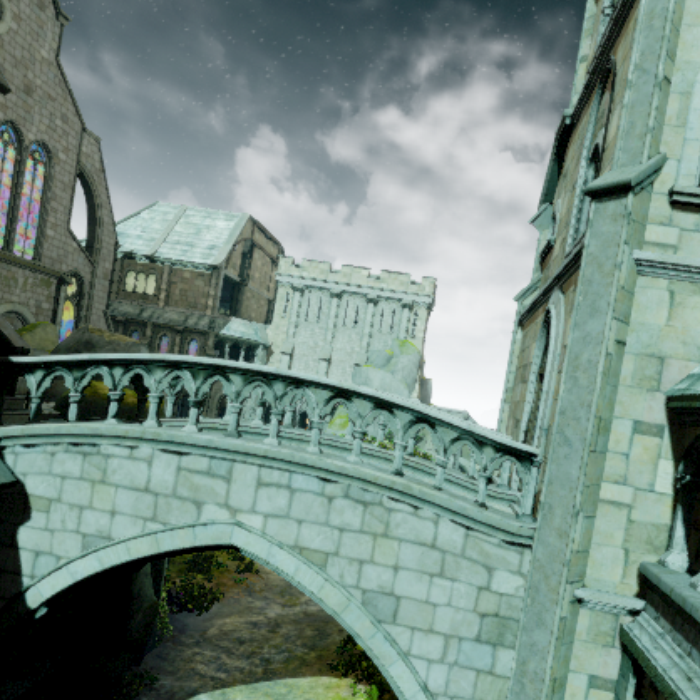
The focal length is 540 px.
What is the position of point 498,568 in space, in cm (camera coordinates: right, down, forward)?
(220, 326, 748)

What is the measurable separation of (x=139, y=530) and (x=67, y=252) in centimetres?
3302

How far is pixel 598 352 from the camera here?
6.94 meters

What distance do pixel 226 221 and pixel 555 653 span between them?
49.0 m

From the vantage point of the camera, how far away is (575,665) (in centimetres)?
690

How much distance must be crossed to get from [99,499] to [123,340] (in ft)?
32.6

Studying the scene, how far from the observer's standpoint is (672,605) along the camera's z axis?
5.81 metres

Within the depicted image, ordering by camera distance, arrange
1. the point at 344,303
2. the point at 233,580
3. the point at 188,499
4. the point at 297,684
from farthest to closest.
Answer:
1. the point at 344,303
2. the point at 233,580
3. the point at 297,684
4. the point at 188,499

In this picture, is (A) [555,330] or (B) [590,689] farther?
(A) [555,330]

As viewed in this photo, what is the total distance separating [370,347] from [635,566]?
40.2 m

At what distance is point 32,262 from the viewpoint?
33335 mm

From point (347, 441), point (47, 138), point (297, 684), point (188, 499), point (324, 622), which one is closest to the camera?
point (188, 499)

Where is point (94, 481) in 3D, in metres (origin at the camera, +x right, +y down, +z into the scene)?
(-4.04, 2.14, 8.72)

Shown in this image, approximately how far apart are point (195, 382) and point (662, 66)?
26.6ft

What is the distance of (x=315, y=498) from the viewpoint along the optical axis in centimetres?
807

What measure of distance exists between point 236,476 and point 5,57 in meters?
32.5

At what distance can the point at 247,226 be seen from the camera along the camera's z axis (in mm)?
51751

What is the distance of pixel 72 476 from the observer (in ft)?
28.9

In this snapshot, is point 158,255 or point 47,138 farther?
point 158,255

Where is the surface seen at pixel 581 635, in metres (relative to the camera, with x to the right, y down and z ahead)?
(3.28, 4.05, 6.93)

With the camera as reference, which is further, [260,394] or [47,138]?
[47,138]

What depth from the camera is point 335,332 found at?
156ft

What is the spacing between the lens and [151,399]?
8892 mm
